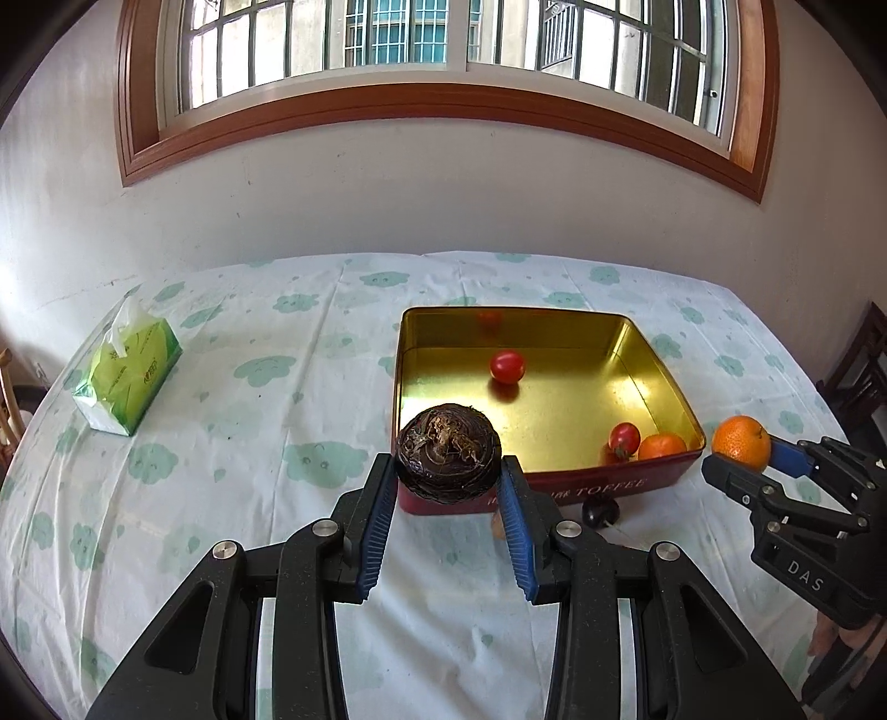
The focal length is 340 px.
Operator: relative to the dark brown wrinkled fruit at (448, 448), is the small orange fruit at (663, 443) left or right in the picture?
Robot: Right
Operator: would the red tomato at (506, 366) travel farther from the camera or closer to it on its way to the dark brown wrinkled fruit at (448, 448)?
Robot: Closer
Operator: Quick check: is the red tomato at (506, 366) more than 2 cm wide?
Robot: Yep
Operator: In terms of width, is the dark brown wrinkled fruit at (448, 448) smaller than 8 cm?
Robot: Yep
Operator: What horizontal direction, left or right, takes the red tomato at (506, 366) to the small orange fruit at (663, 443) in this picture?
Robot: Right
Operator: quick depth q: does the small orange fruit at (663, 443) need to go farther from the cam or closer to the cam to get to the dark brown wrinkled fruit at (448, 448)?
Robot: Closer
